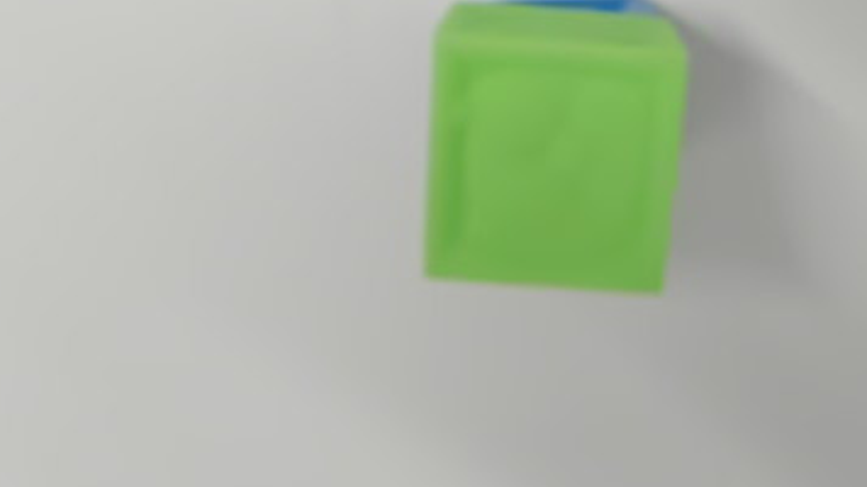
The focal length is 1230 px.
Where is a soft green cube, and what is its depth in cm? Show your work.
Position in the image: (558, 98)
Endpoints: (431, 133), (679, 148)
Size in pixels = sqrt((679 - 431)^2 + (148 - 133)^2) = 248 px
Real size: about 5.4 cm
Distance from the camera = focal length * real size / size in pixels = 1230 * 5.4 / 248 = 26.8 cm
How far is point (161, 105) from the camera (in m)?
0.370
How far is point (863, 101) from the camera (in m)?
0.369
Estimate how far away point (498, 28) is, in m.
0.274
